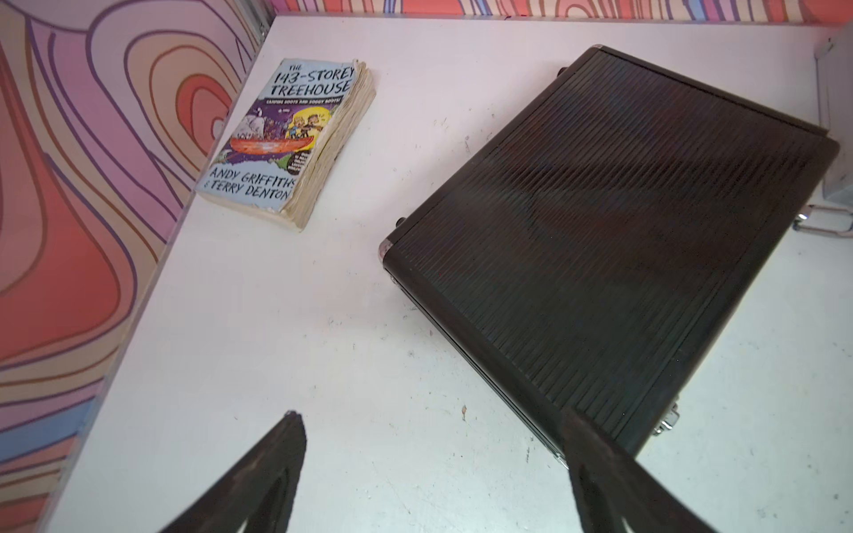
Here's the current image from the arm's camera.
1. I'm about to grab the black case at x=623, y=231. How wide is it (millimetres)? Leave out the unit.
210
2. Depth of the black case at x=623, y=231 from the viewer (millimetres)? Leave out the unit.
218
